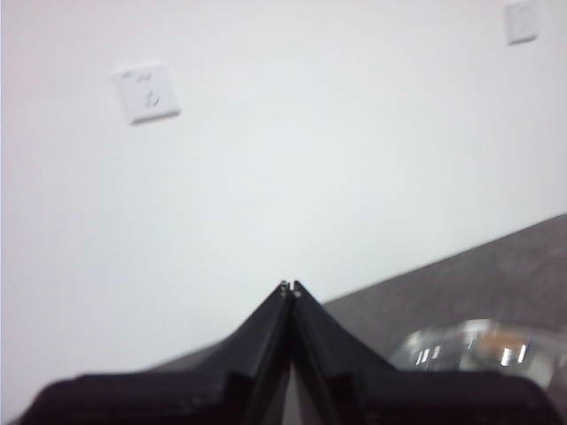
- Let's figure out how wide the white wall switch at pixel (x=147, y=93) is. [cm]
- approx. 8.8cm
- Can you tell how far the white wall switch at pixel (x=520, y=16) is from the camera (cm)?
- approx. 93.2cm
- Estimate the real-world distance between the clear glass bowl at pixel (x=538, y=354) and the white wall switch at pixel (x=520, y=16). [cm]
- approx. 84.2cm
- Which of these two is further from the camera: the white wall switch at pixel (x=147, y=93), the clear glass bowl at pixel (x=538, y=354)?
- the white wall switch
